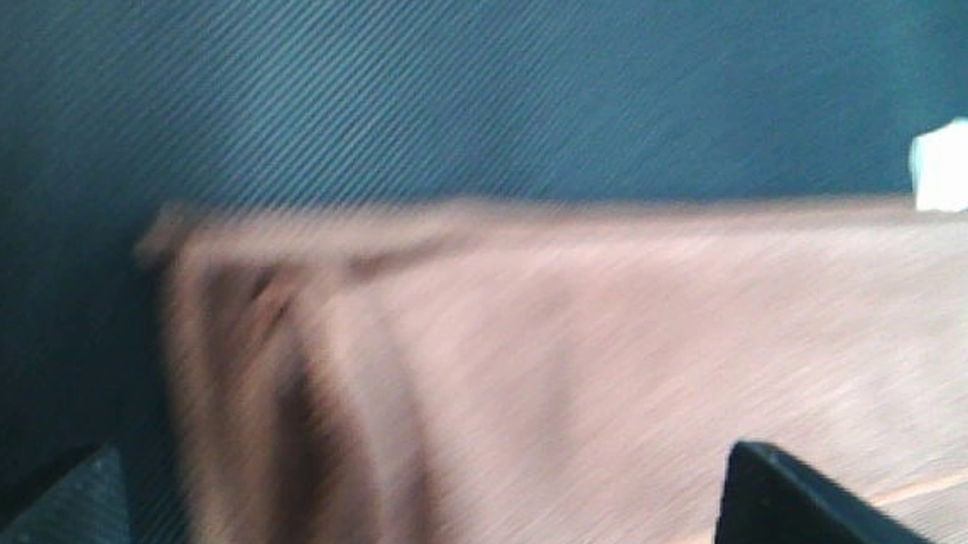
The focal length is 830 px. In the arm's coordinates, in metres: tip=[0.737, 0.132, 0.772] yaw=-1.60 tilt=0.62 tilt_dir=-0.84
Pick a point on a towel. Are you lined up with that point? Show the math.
Towel: at (463, 414)
Spot straight below the gripper: (324, 462)
Error right in the picture ~ 0.031 m
Error up in the picture ~ 0.008 m
Picture right, in the arm's axes = (cos(yaw), sin(yaw)) = (cos(-1.60), sin(-1.60)) = (-0.029, -1.000)
Picture up, in the arm's axes = (-sin(yaw), cos(yaw)) = (1.000, -0.029)
Move = error right * picture right + error up * picture up = 0.031 * (-0.029, -1.000) + 0.008 * (1.000, -0.029) = (0.007, -0.031) m
Goal = tip + move = (0.737, 0.132) + (0.007, -0.031) = (0.744, 0.101) m
Length of the move = sqrt(0.007**2 + (-0.031)**2) = 0.032 m
Lined up (within 0.02 m)? 0.032 >= 0.02, so no
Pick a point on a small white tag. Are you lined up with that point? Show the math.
Small white tag: at (940, 152)
Spot straight below the gripper: (324, 462)
Error right in the picture ~ 0.209 m
Error up in the picture ~ 0.083 m
Picture right, in the arm's axes = (cos(yaw), sin(yaw)) = (cos(-1.60), sin(-1.60)) = (-0.029, -1.000)
Picture up, in the arm's axes = (-sin(yaw), cos(yaw)) = (1.000, -0.029)
Move = error right * picture right + error up * picture up = 0.209 * (-0.029, -1.000) + 0.083 * (1.000, -0.029) = (0.077, -0.211) m
Goal = tip + move = (0.737, 0.132) + (0.077, -0.211) = (0.814, -0.079) m
Length of the move = sqrt(0.077**2 + (-0.211)**2) = 0.225 m
Lined up (within 0.02 m)? 0.225 >= 0.02, so no
